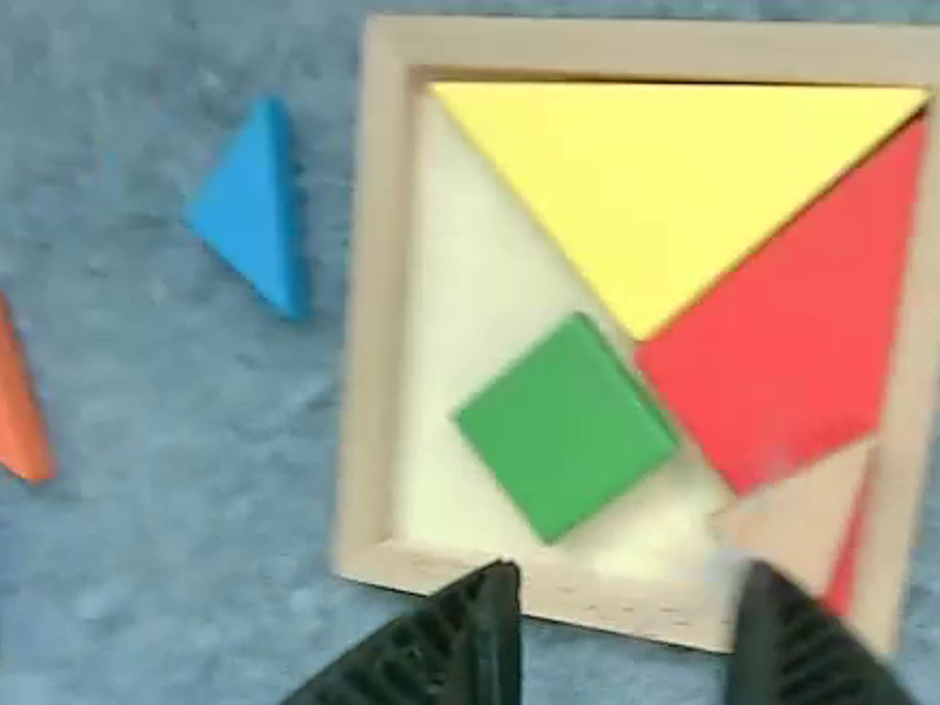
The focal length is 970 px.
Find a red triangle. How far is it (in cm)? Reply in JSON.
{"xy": [813, 335], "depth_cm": 18.3}
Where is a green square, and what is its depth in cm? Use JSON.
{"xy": [565, 425], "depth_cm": 19.7}
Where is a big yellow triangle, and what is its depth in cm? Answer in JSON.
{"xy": [684, 175], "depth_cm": 18.4}
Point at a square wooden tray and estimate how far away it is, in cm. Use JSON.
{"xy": [378, 305], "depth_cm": 20.8}
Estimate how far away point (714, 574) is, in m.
0.20
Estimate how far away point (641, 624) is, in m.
0.20
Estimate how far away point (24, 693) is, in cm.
26.1
